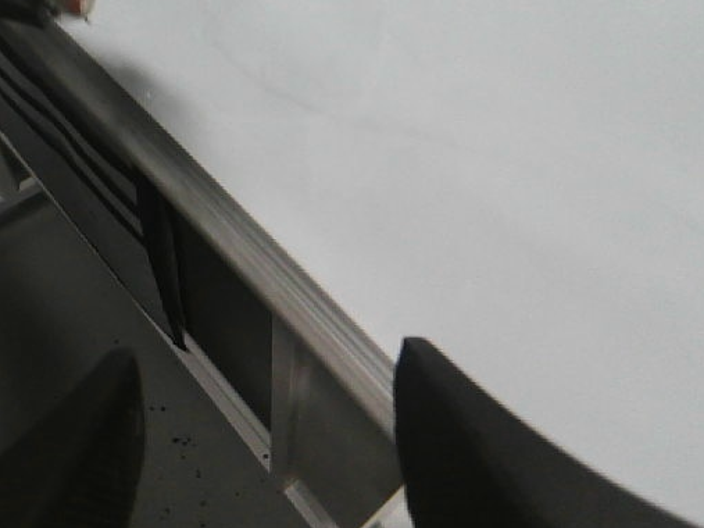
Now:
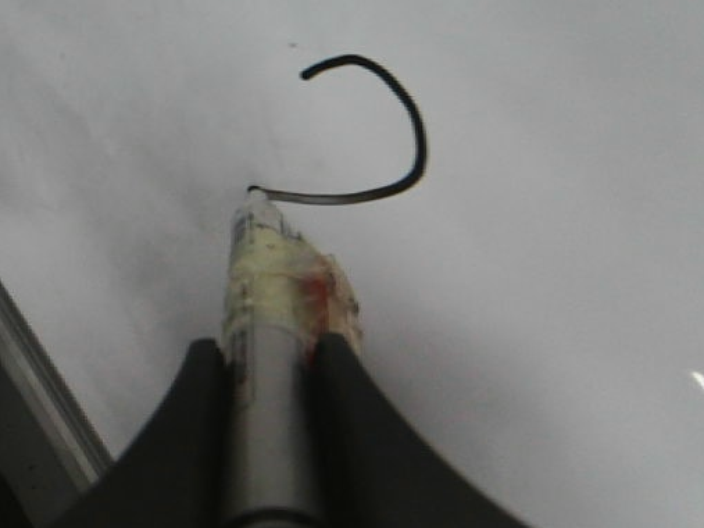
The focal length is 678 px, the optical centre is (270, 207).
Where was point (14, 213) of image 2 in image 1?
[146, 3]
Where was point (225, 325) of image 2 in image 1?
moved
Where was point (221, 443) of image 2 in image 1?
on the gripper
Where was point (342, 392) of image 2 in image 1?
on the gripper
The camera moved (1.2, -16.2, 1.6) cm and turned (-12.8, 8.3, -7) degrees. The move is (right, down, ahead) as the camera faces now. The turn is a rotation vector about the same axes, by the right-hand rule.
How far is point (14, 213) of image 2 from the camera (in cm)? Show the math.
Same point in image 1: (146, 3)
Lens distortion: small
With the camera's turn undone = (146, 3) rotated by (12.8, -8.3, 7) degrees = (62, -212)
Parallax in y = -212 - 213 = -425 px
Pixels from centre = -212 - 207 = -419 px
Depth = (focal length × move down - pixels from centre × move ahead) / parallax = (678 × (-16.2) - (-419) × 1.6) / (-425) = (-10983.6 - (-670.4)) / (-425) = -10313.2 / (-425) = 24.3 cm
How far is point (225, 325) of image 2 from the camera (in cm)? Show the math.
Same point in image 1: it moved, so can't triangulate
Estimated depth ≈ 11.0 cm
